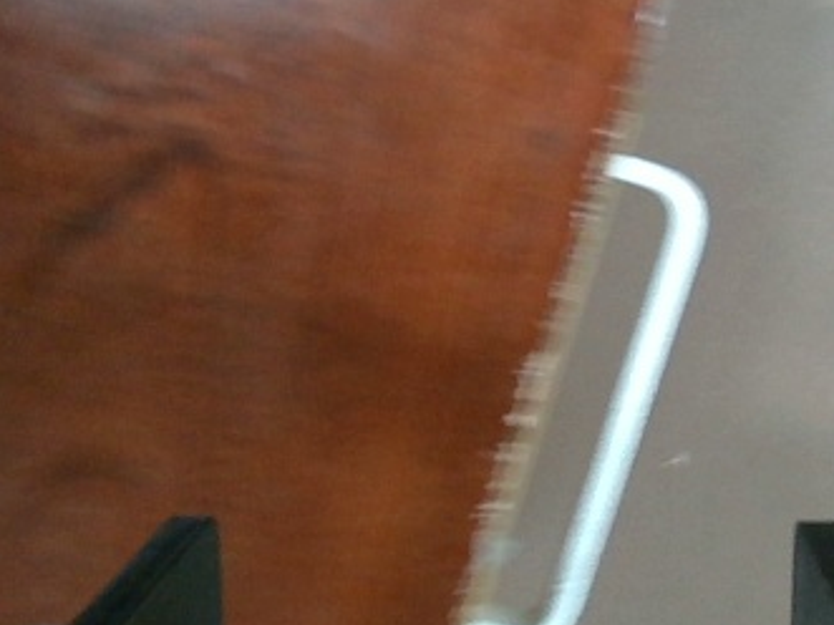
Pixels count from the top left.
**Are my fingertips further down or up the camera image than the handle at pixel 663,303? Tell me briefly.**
The fingertips are further down in the camera image.

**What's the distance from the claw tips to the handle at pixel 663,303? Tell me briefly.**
The straight-line distance between the gripper tips and the handle at pixel 663,303 is 29.9 cm.

